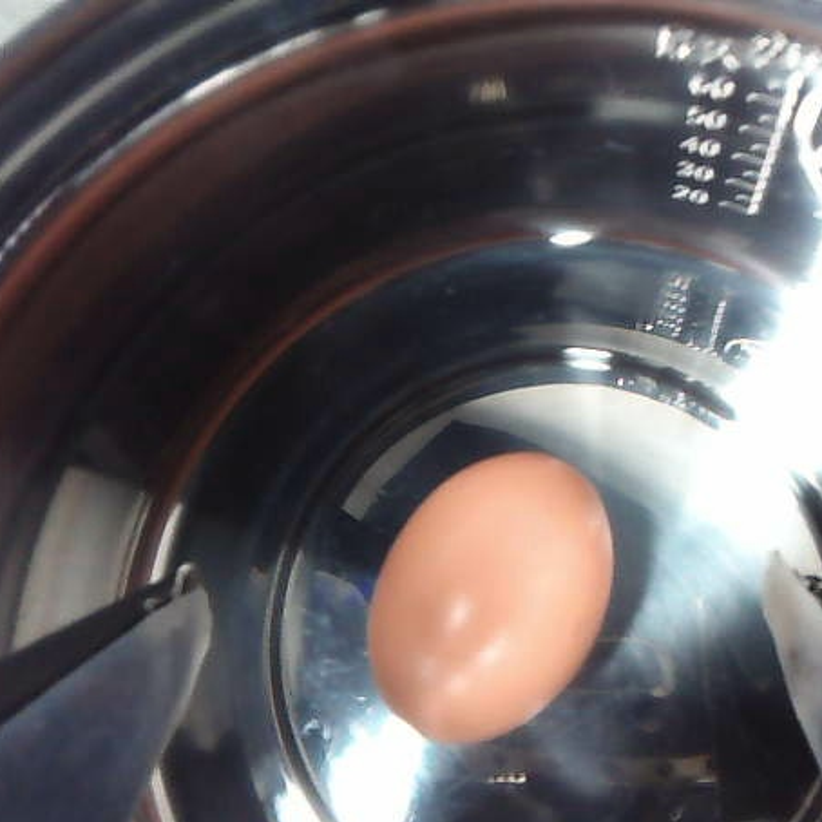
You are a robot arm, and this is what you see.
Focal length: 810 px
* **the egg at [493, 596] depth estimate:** 14.1 cm
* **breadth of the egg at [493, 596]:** 4.3 cm
